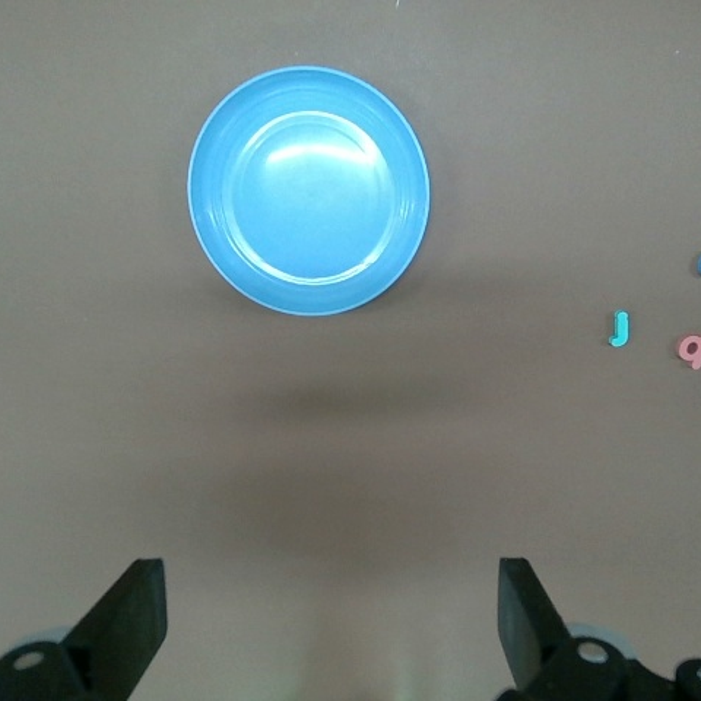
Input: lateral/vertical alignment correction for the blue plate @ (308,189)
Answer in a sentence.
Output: Depth aside, aligning with the blue plate needs a move of 4.2 cm to the left and 17.6 cm up.
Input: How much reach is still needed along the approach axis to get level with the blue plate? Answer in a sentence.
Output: The along-axis distance from the fingertips to the blue plate works out to 33.4 cm.
